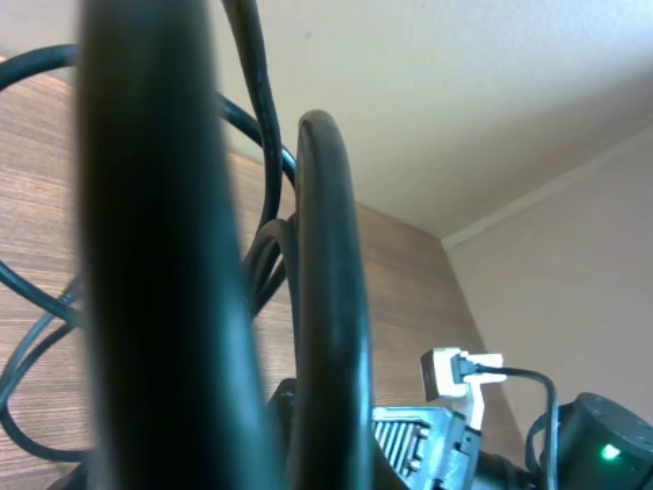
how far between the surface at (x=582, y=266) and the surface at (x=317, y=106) 0.644 meters.
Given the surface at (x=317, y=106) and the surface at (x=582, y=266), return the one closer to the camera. The surface at (x=317, y=106).
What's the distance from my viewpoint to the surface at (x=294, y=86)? 0.562 meters.
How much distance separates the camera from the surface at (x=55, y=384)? 0.323 meters.
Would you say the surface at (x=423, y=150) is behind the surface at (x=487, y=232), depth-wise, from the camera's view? No.
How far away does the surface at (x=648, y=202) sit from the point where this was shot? 0.838 meters.
